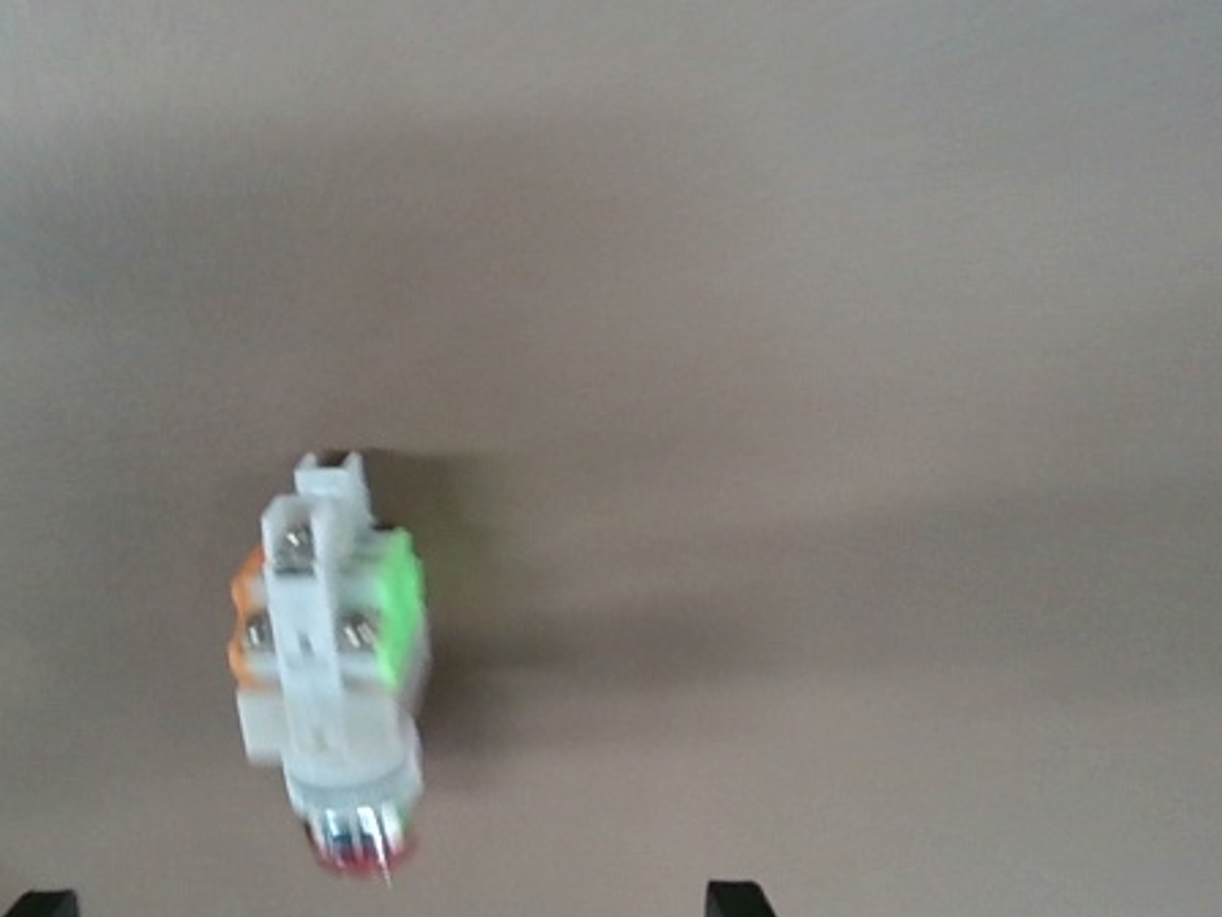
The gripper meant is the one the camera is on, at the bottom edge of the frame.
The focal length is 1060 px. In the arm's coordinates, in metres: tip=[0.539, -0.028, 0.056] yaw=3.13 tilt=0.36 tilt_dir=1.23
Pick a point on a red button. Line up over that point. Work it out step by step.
Red button: at (328, 664)
Where the gripper would land: (456, 668)
Offset right in the image: about -0.018 m
Offset up in the image: about 0.022 m
Image right, in the arm's axes = (cos(yaw), sin(yaw)) = (cos(3.13), sin(3.13)) = (-1.000, 0.012)
Image up, in the arm's axes = (-sin(yaw), cos(yaw)) = (-0.012, -1.000)
Move = offset right * image right + offset up * image up = -0.018 * (-1.000, 0.012) + 0.022 * (-0.012, -1.000) = (0.018, -0.022) m
Goal = tip + move = (0.539, -0.028) + (0.018, -0.022) = (0.557, -0.050) m
Length of the move = sqrt(0.018^2 + (-0.022)^2) = 0.028 m
Lined up before moving (within 0.02 m)? 0.028 >= 0.02, so no
